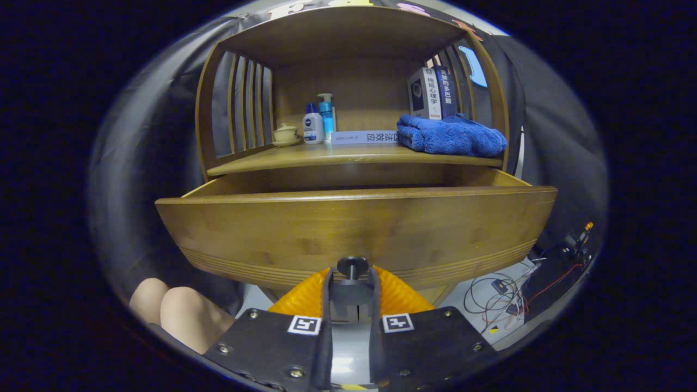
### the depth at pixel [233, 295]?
Around 64.1 cm.

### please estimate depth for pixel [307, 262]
15.1 cm from the camera.

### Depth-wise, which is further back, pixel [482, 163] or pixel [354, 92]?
Pixel [354, 92] lies farther out.

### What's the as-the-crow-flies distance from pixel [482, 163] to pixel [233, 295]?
About 111.4 cm.

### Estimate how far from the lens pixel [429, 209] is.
I'd estimate 13.0 cm.

